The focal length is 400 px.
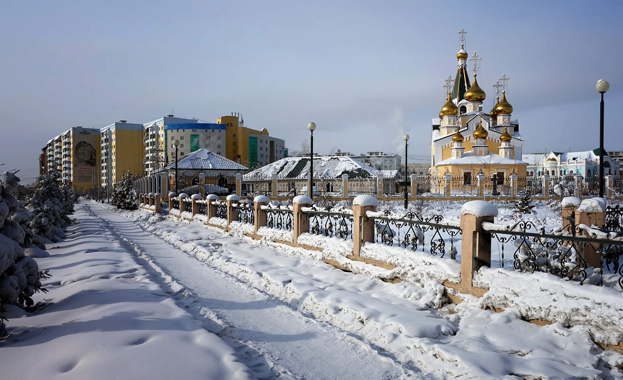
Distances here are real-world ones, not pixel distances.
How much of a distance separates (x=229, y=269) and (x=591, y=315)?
20.8 feet

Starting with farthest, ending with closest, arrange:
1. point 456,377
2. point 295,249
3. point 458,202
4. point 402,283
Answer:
point 458,202 → point 295,249 → point 402,283 → point 456,377

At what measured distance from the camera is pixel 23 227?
33.3 feet

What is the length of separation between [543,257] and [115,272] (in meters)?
7.35

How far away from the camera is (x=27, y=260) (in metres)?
5.08

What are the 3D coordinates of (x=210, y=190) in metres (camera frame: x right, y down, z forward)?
(-7.27, 0.05, 28.66)

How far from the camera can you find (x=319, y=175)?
129 feet

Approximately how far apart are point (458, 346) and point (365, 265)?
3.22 meters

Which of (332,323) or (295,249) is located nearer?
(332,323)

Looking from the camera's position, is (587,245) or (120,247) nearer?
(587,245)

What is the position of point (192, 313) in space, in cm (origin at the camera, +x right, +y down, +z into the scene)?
(-168, 175, 565)

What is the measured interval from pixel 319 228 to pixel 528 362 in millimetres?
6297

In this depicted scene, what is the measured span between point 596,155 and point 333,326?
279ft

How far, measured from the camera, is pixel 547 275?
4.80 m

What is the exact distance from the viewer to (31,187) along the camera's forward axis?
65.0ft

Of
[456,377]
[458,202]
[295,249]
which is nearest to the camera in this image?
[456,377]

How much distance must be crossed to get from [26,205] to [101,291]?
10931 mm

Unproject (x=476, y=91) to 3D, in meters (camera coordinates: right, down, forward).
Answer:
(16.51, -9.83, 39.94)

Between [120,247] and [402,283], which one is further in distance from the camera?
[120,247]

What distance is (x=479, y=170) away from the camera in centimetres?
3478

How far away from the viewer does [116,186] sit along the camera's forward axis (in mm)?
37031

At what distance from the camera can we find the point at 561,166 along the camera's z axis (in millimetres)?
72250

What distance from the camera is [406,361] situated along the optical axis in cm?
418
